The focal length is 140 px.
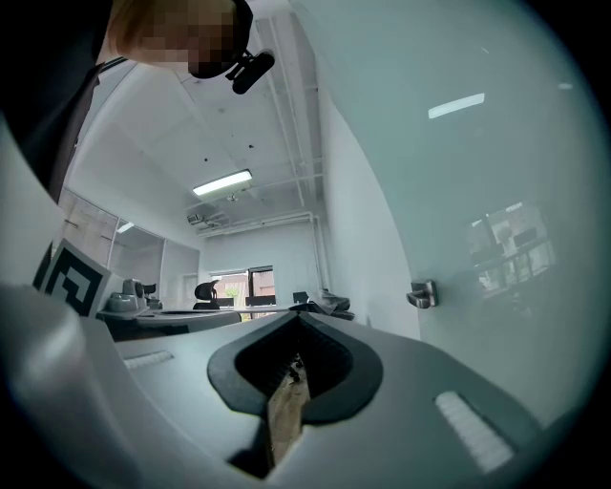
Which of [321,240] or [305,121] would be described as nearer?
[305,121]

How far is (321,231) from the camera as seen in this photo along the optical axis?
12.393 ft

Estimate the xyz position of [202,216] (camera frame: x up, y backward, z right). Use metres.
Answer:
(0.810, -3.827, -3.005)

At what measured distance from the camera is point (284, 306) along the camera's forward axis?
329.0 cm

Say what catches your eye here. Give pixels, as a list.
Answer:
- door (459, 190)

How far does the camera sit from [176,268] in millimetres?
2945

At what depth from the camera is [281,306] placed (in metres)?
3.287

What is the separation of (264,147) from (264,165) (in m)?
0.497

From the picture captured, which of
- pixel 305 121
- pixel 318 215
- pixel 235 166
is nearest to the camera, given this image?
pixel 305 121

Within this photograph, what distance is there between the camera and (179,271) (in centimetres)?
301.9

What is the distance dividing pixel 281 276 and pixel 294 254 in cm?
66.6

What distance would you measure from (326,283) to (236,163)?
11.331 feet

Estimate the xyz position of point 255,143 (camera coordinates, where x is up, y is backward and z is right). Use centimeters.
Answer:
(197.0, -245.9, -93.2)

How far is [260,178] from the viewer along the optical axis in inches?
133.06

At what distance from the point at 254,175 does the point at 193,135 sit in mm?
1617

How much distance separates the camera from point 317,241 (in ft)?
12.296

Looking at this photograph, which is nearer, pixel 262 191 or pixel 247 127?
pixel 247 127

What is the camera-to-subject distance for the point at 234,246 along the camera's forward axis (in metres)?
4.074
